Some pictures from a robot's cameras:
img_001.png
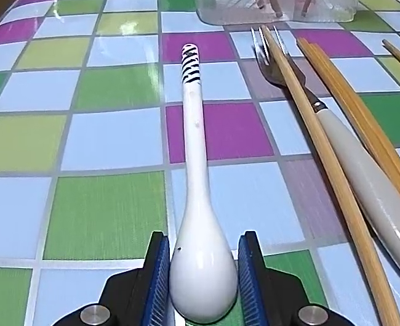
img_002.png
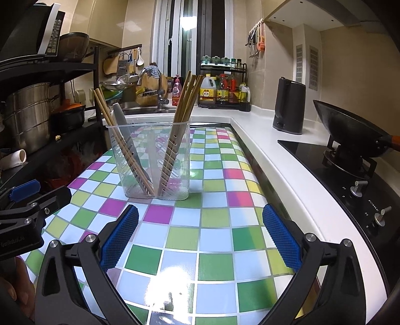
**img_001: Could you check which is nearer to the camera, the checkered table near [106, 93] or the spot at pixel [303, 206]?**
The spot at pixel [303, 206]

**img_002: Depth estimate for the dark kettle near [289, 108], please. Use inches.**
~22 inches

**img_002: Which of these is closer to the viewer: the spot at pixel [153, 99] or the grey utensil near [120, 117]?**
The grey utensil near [120, 117]

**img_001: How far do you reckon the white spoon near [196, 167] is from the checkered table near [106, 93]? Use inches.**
~3 inches

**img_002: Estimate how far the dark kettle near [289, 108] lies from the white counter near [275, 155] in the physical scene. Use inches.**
~13 inches

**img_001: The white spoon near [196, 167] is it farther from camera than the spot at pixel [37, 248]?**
Yes

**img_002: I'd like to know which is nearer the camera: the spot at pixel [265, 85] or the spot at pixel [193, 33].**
The spot at pixel [265, 85]

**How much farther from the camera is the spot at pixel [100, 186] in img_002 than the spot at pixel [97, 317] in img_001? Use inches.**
9 inches

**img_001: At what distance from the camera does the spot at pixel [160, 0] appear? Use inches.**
~13 inches

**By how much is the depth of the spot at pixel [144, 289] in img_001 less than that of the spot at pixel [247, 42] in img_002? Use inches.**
36 inches

